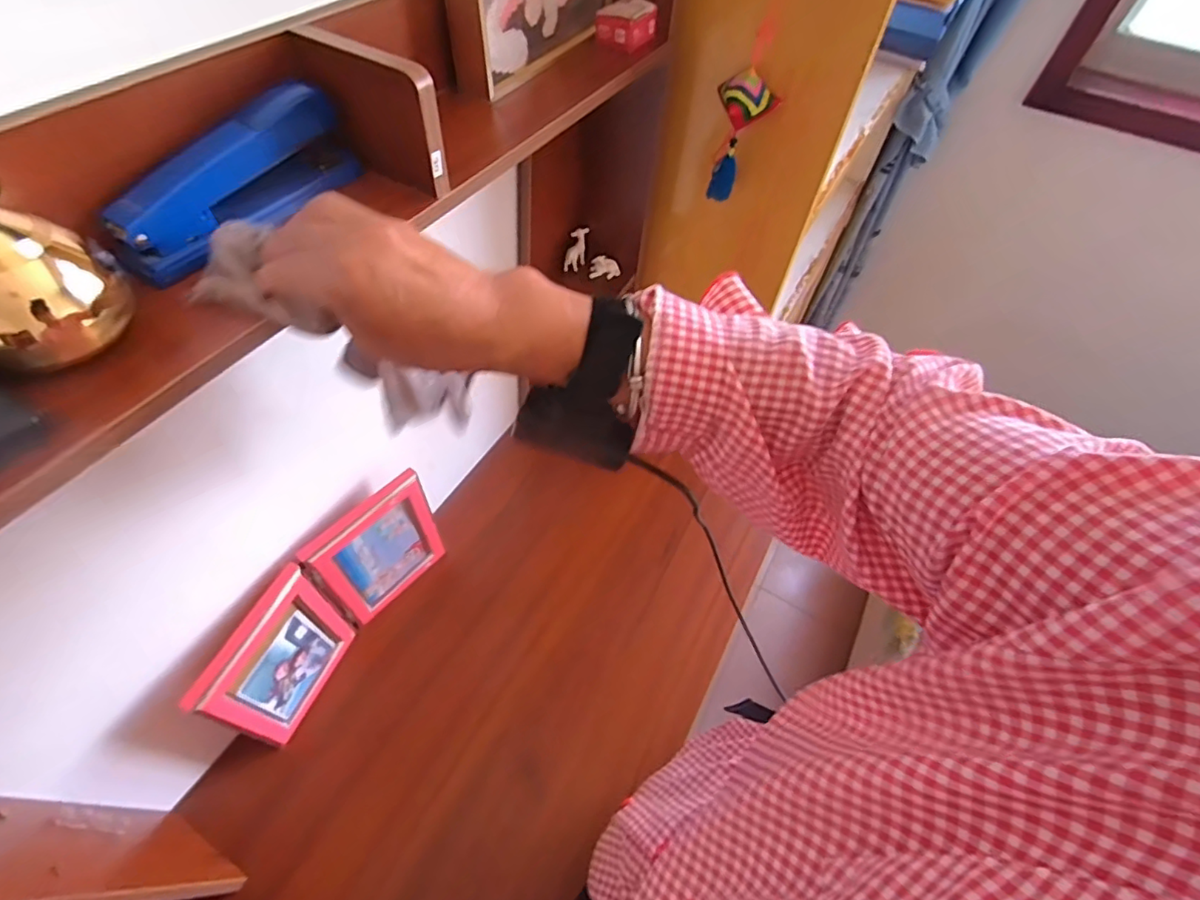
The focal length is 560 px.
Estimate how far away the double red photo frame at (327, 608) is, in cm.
65.0
